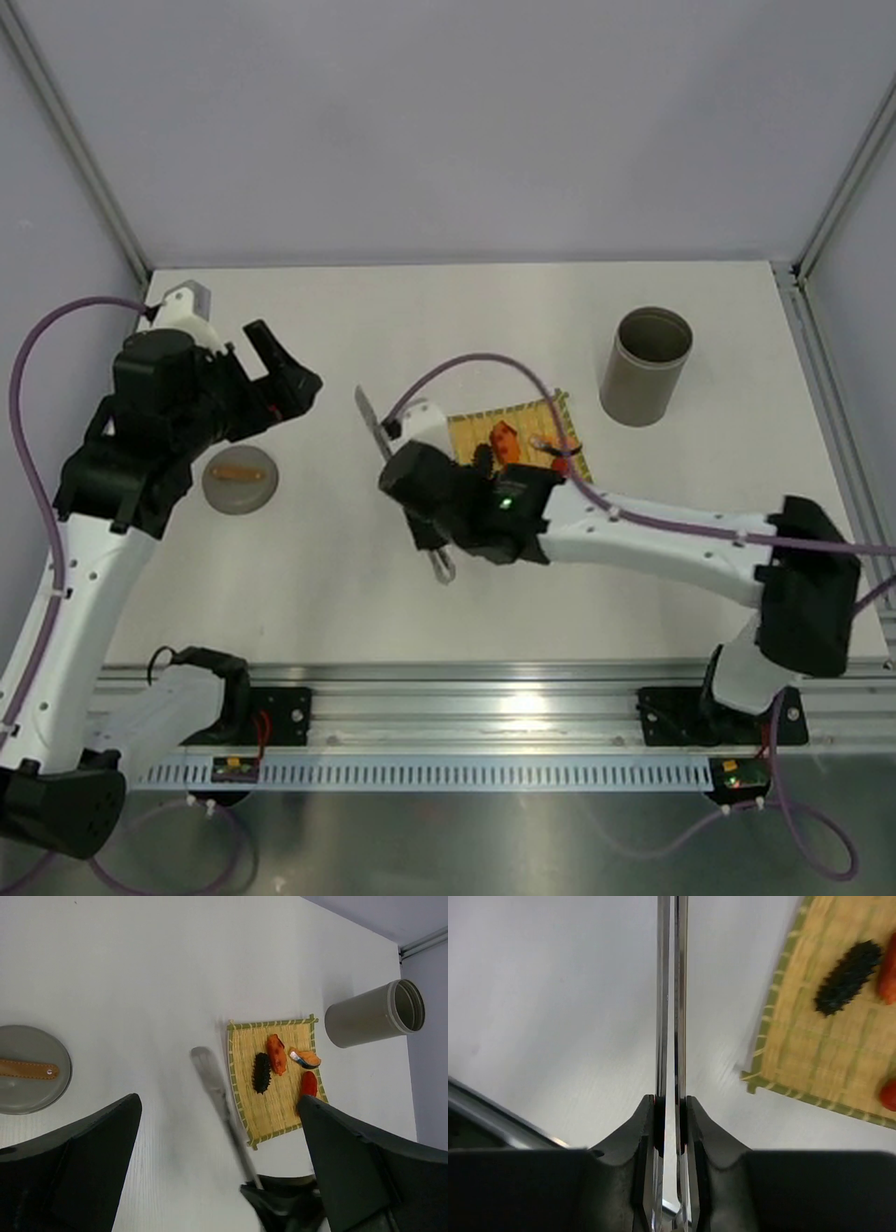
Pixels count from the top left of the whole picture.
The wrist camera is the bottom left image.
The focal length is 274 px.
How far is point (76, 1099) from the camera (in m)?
0.359
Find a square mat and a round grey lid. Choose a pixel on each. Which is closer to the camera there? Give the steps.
Square mat: at (280, 1106), depth ~ 51.3 cm
Round grey lid: at (31, 1046), depth ~ 33.0 cm
Compare the depths: 33.0 < 51.3
Closer to the camera: round grey lid
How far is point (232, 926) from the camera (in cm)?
52.0
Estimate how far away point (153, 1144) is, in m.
0.398
